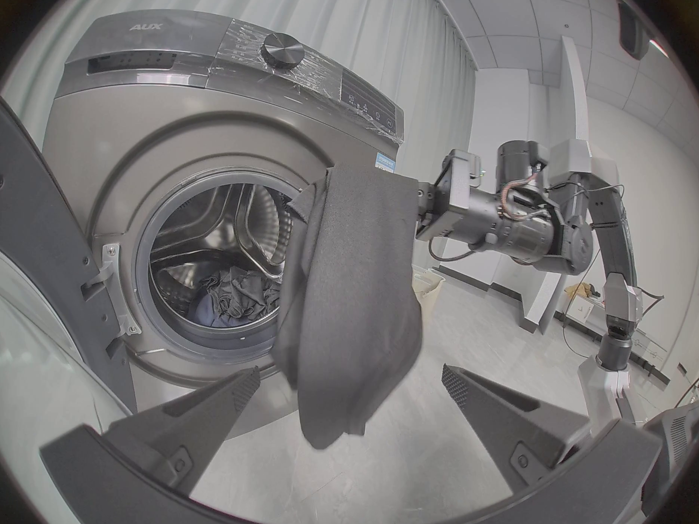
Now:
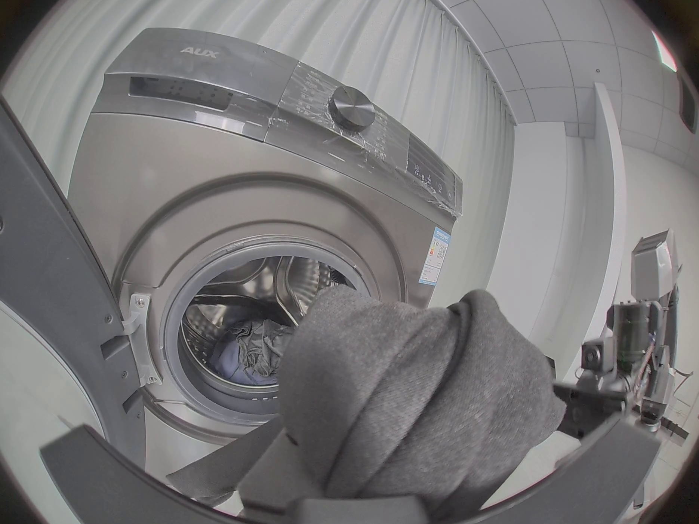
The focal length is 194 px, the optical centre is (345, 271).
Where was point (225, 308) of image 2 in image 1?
[193, 266]
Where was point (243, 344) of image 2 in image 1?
[214, 293]
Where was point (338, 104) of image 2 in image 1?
[269, 48]
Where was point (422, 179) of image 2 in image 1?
[358, 108]
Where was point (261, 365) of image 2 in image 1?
[234, 307]
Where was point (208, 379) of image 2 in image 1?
[185, 326]
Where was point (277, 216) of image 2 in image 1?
[223, 150]
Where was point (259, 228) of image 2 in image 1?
[208, 162]
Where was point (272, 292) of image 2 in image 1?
[235, 243]
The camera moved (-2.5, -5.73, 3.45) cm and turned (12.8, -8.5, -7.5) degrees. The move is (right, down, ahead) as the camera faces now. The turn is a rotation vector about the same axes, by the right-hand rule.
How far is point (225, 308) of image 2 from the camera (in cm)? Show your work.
In image 1: (193, 266)
Lens distortion: too large to triangulate
Depth ≈ 46.3 cm
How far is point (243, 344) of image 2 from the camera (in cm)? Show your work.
In image 1: (214, 293)
Lens distortion: too large to triangulate
Depth ≈ 39.4 cm
